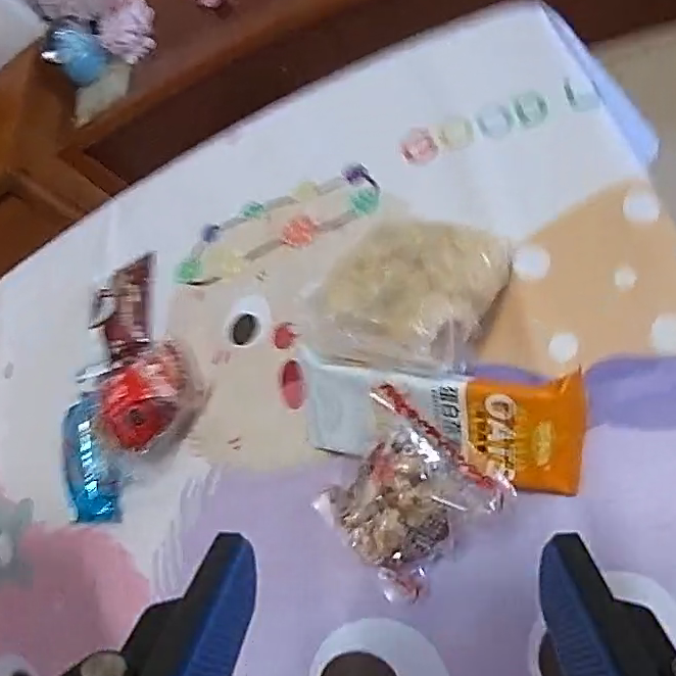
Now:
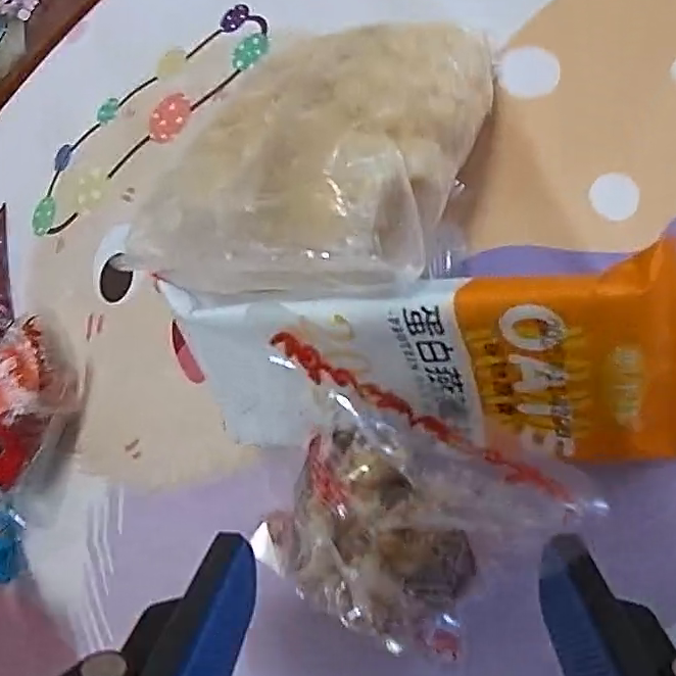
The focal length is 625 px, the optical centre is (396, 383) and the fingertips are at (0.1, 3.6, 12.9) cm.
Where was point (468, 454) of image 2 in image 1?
[460, 467]
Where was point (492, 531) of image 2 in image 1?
[462, 511]
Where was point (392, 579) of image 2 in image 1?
[402, 527]
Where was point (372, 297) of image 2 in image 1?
[422, 377]
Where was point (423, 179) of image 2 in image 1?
[460, 322]
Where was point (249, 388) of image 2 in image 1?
[336, 415]
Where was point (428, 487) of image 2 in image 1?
[436, 480]
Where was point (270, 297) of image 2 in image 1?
[365, 366]
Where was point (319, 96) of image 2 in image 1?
[415, 267]
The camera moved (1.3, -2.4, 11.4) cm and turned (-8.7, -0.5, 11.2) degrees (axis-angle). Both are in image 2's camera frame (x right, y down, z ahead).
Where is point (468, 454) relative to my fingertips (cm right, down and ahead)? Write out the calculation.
Same point in image 1: (460, 467)
Lens distortion: small
Corrected for the turn = (460, 467) rotated by (8.7, 0.5, -11.2) degrees = (471, 358)
Disparity in y = 358 - 454 = -96 px
Pixels from centre = 358 - 383 = -25 px
Depth = (focal length * move down - pixels from centre * move ahead) / disparity = (625 * (-2.4) - (-25) * 11.4) / (-96) = (-1500 - (-285)) / (-96) = -1215 / (-96) = 12.7 cm
Right of the camera = (x - centre x) * depth / focal length = (468 - 396) * 12.7 / 625 = 1.5 cm
Down from the camera = (y - centre y) * depth / focal length = (454 - 383) * 12.7 / 625 = 1.4 cm
Offset = (right, down, depth) - fingertips = (1.5, 1.4, 12.7) - (0.1, 3.6, 12.9) = (1.4, -2.2, -0.2) cm
Between the fingers? no
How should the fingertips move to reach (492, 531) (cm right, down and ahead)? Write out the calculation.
Same point in image 1: (462, 511)
Lens distortion: small
Corrected for the turn = (462, 511) rotated by (8.7, 0.5, -11.2) degrees = (480, 400)
Disparity in y = 400 - 531 = -131 px
Pixels from centre = 400 - 383 = 17 px
Depth = (focal length * move down - pixels from centre * move ahead) / disparity = (625 * (-2.4) - 17 * 11.4) / (-131) = (-1500 - 193.8) / (-131) = -1693.8 / (-131) = 12.9 cm
Right of the camera = (x - centre x) * depth / focal length = (492 - 396) * 12.9 / 625 = 2.0 cm
Down from the camera = (y - centre y) * depth / focal length = (531 - 383) * 12.9 / 625 = 3.1 cm
Offset = (right, down, depth) - fingertips = (2.0, 3.1, 12.9) - (0.1, 3.6, 12.9) = (1.9, -0.5, 0.0) cm
Between the fingers? yes
